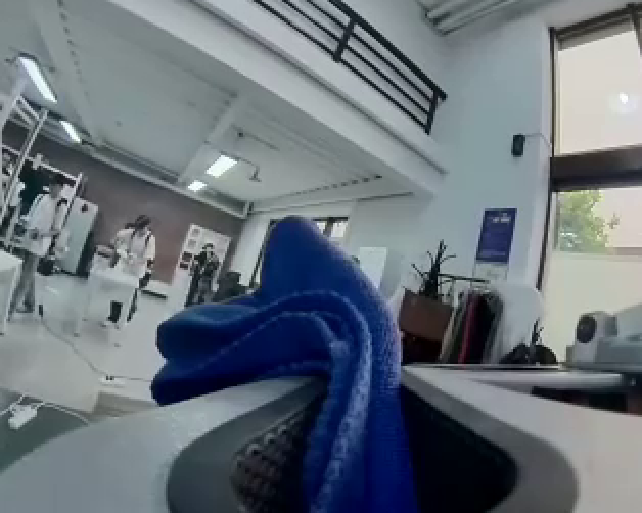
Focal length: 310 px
The distance between the lens and point x=219, y=131 is 3.2 meters.
In camera coordinates, point x=514, y=127 has a depth of 2.3 meters.
The picture puts point x=553, y=299 at a depth of 2.0 meters.
The distance between the lens and point x=467, y=217 is 2.5 meters.
Of the two, point x=571, y=313 and point x=475, y=68, the farther is point x=475, y=68.
In camera coordinates, point x=148, y=334 has a depth of 4.4 meters.
